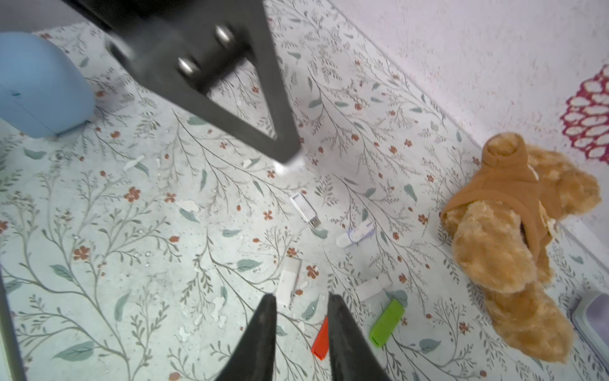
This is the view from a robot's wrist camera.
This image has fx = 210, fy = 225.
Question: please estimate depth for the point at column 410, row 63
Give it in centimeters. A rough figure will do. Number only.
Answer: 52

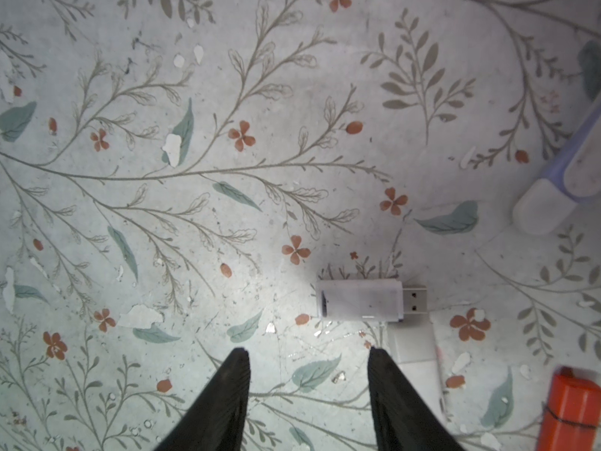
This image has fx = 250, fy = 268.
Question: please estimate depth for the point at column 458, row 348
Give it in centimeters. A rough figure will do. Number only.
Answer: 12

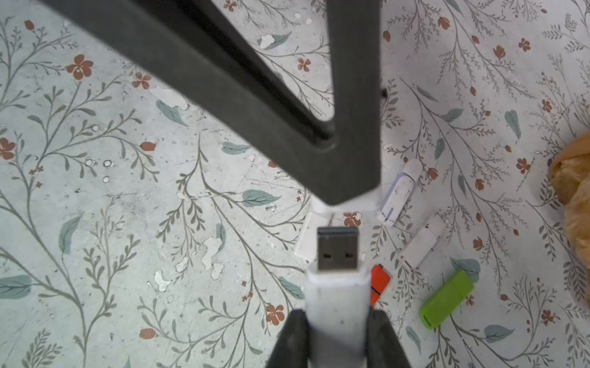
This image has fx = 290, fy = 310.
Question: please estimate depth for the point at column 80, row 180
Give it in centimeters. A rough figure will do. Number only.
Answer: 25

